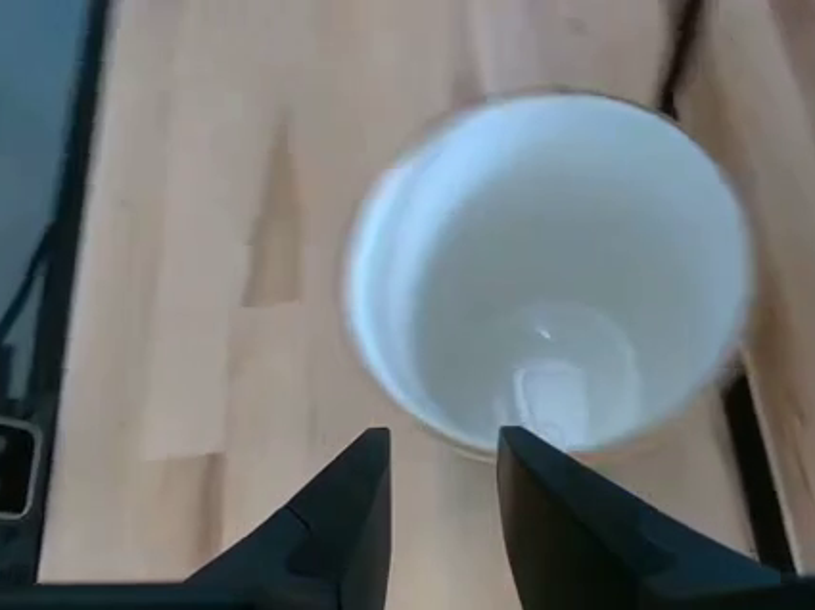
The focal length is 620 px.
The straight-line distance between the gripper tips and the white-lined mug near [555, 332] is 6.2 inches.
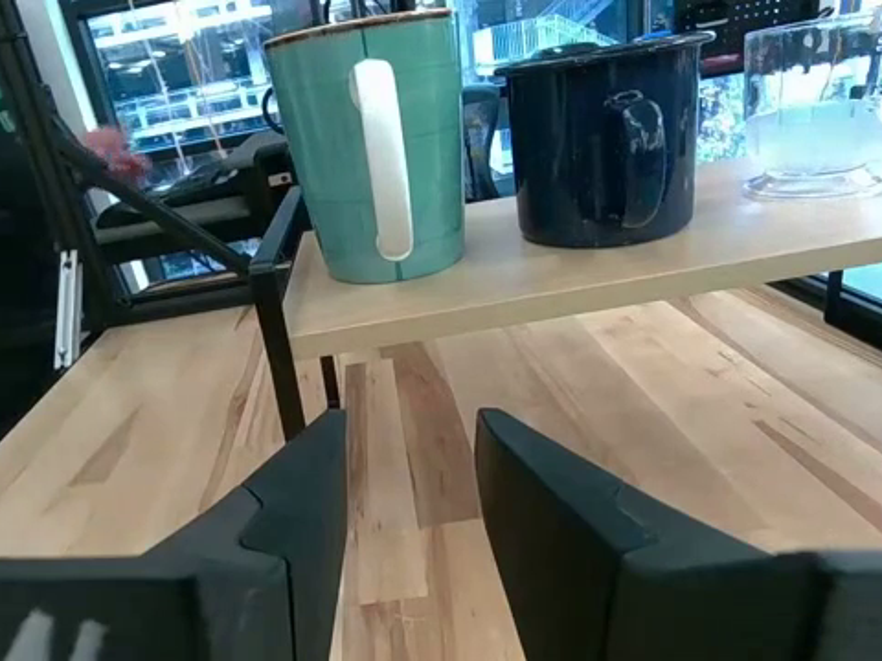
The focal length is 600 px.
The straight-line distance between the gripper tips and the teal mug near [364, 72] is 7.1 inches.
